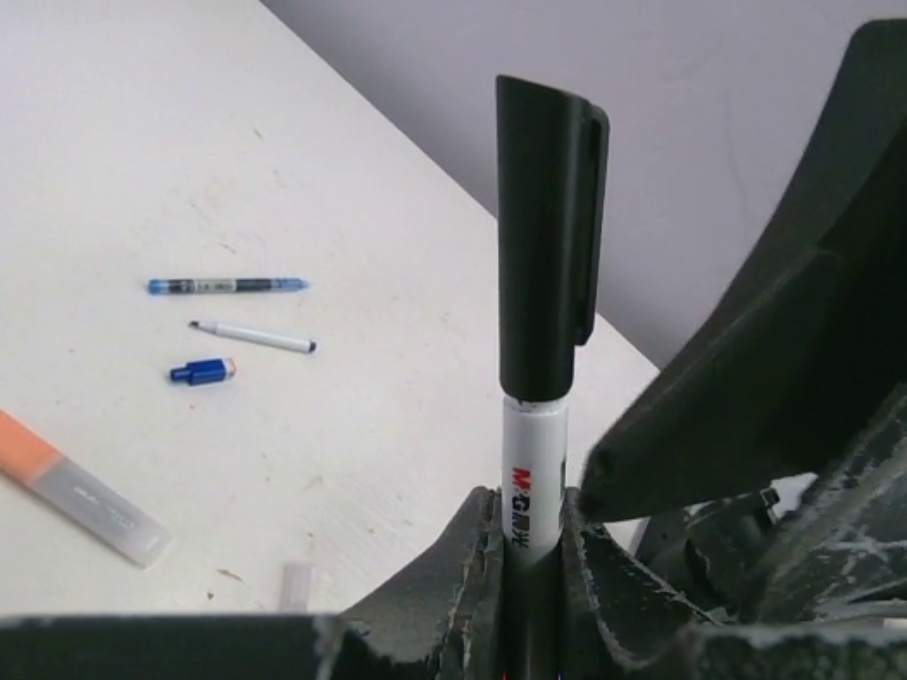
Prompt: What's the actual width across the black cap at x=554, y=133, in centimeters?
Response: 1.3 centimeters

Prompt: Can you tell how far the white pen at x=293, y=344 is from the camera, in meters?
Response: 0.510 meters

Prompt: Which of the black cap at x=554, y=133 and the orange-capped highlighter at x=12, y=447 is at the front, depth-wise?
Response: the black cap

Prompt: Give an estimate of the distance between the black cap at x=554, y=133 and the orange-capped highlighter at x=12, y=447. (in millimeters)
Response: 403 millimeters

